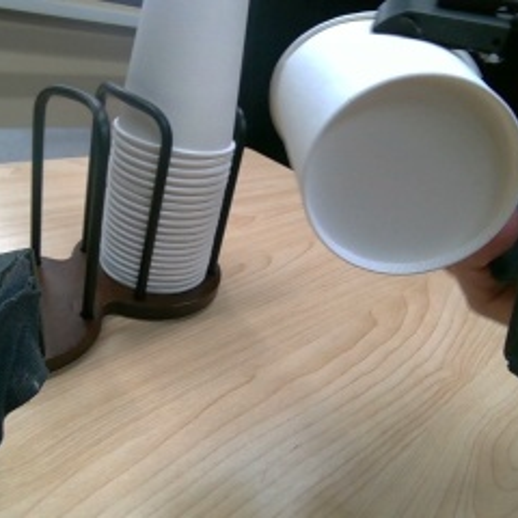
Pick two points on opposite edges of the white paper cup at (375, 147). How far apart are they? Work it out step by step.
Physical span ~ 4.9 cm
Edges: (298, 175), (503, 102)
Span in pixels = sqrt((503 - 298)**2 + (175 - 102)**2) = 218 px
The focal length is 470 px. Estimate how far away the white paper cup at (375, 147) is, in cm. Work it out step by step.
Depth = focal length * physical span / span in pixels = 470 * 4.9 / 218 = 10.6 cm
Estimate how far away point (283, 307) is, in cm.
34.7
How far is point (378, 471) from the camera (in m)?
0.236
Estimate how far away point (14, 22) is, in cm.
135.4
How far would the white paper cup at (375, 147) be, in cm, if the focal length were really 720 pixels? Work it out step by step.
Depth = focal length * physical span / span in pixels = 720 * 4.9 / 218 = 16.2 cm
